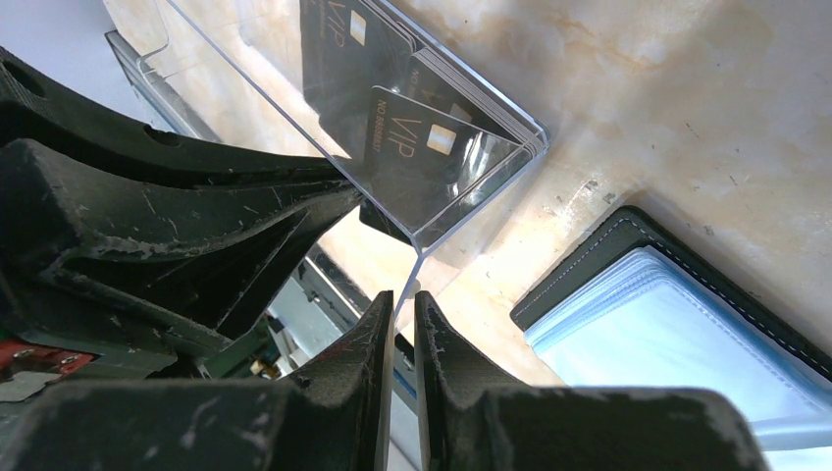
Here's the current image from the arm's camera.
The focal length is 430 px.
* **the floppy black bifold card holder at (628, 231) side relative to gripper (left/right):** right
